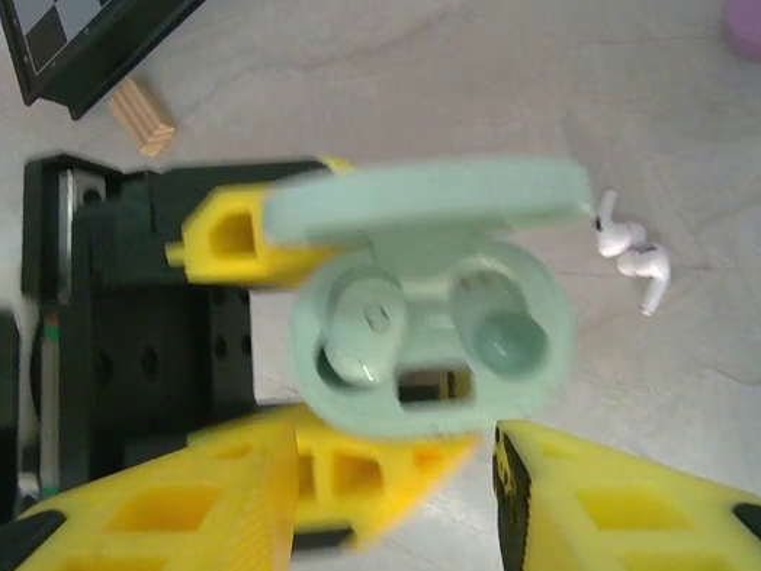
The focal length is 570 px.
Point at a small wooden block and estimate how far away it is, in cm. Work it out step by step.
Position in the image: (141, 115)
Edges: (125, 127), (159, 104)
Apparent size = √((159 - 125)² + (127 - 104)²) = 41 px
Actual size ≈ 3.2 cm
Distance = focal length · actual size / apparent size = 570 · 3.2 / 41 = 44.5 cm
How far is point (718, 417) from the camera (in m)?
0.254
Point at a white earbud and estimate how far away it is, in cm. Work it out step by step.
Position in the image: (645, 262)
Edges: (636, 248), (661, 295)
Apparent size = √((661 - 636)² + (295 - 248)²) = 53 px
Actual size ≈ 2.5 cm
Distance = focal length · actual size / apparent size = 570 · 2.5 / 53 = 26.9 cm
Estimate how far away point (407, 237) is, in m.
0.118
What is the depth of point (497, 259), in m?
0.118
